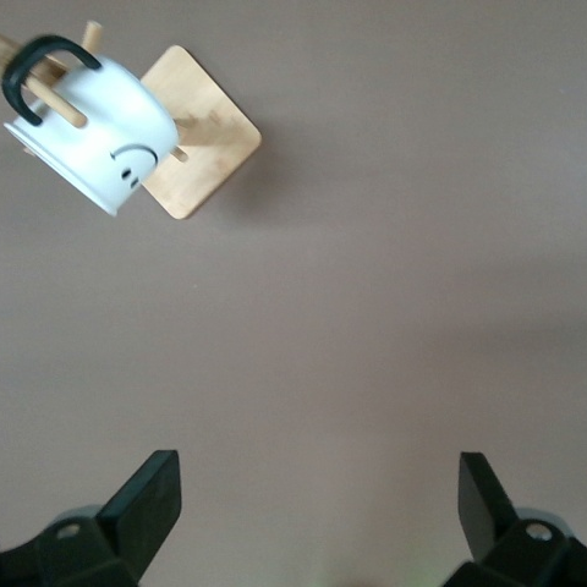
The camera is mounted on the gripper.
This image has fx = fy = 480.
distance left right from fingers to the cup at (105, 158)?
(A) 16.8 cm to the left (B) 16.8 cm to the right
(A) 16.8 cm to the left
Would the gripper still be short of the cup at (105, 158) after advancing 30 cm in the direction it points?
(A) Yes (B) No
(B) No
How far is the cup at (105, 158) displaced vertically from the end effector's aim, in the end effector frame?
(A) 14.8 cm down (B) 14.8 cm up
(B) 14.8 cm up
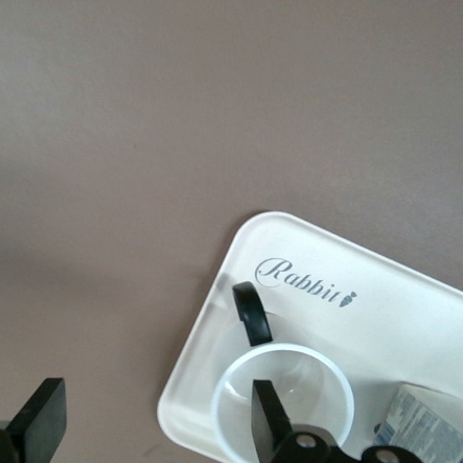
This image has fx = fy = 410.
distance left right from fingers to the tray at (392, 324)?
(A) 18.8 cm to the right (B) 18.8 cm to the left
(A) 18.8 cm to the right
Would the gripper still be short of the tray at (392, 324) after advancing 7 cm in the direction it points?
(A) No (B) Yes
(B) Yes
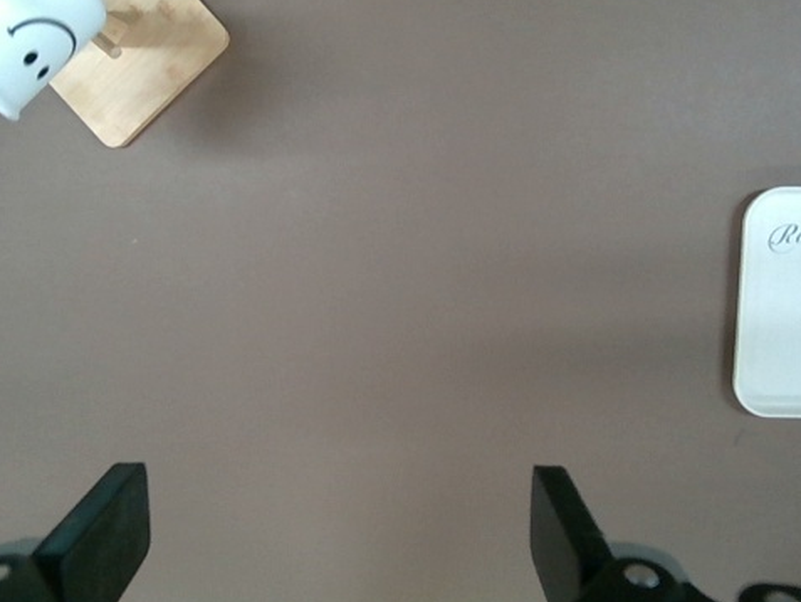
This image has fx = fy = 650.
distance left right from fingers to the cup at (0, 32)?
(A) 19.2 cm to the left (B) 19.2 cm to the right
(A) 19.2 cm to the left
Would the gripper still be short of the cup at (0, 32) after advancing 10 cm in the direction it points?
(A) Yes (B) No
(A) Yes
